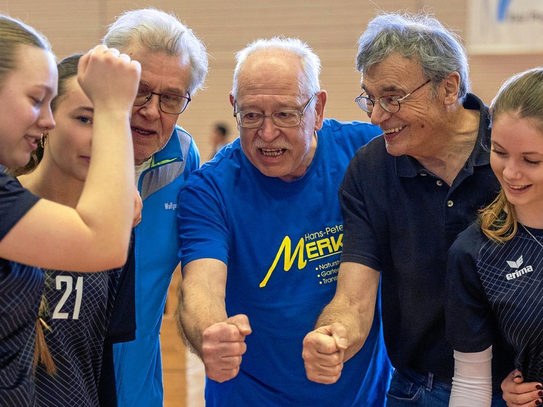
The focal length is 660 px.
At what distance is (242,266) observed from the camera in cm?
233

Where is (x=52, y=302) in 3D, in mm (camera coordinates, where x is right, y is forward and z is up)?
(-542, 1646, -246)

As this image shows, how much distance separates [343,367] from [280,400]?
0.25 metres

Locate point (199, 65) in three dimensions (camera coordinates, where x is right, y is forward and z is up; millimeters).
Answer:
(-260, 2384, 499)

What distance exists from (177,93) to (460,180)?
0.98 m

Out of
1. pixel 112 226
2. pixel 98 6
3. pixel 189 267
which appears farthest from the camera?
pixel 98 6

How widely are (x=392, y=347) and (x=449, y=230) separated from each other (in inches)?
18.0

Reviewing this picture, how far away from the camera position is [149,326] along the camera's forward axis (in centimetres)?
230

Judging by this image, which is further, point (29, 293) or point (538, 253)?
point (538, 253)

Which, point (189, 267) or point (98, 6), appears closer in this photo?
point (189, 267)

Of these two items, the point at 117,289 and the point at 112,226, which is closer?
the point at 112,226

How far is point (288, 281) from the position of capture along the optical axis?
2314 mm

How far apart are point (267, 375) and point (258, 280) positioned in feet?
1.10

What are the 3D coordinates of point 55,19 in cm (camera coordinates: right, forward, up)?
(-315, 968, 268)

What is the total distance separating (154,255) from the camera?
7.61 ft

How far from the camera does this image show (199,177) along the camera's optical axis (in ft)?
7.82

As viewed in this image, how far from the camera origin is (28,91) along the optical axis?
133 cm

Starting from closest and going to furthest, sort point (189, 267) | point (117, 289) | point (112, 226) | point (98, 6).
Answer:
point (112, 226)
point (117, 289)
point (189, 267)
point (98, 6)

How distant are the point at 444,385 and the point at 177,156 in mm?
1191

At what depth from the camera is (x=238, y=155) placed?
2.49m

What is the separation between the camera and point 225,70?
970cm

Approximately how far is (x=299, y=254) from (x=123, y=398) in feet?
2.52

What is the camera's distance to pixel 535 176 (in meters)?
1.77
